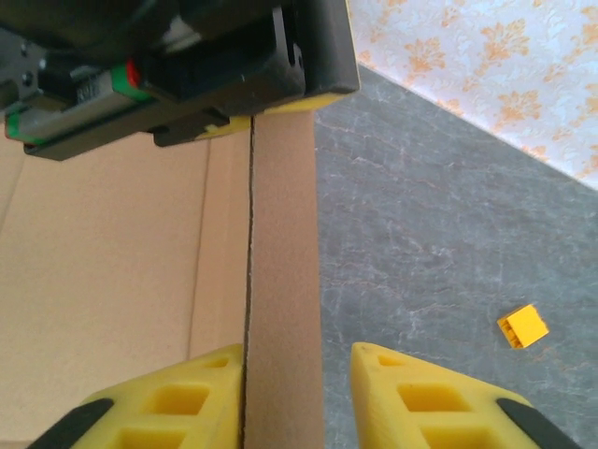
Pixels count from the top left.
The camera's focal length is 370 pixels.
- Let me know whether point (546, 294) is farther from the camera than 70 centimetres.
- no
- Let me know whether point (149, 221) is farther from the camera than 19 centimetres.
- yes
- Let me know whether point (285, 285) is farther from the camera than 4 centimetres.
- yes
- Let me know whether point (572, 127) is farther from the camera than 30 centimetres.
- yes
- Let me know whether point (336, 108) is farther from the camera than 100 centimetres.
- no
- Let me know whether point (573, 79) is farther from the camera than 20 centimetres.
- yes
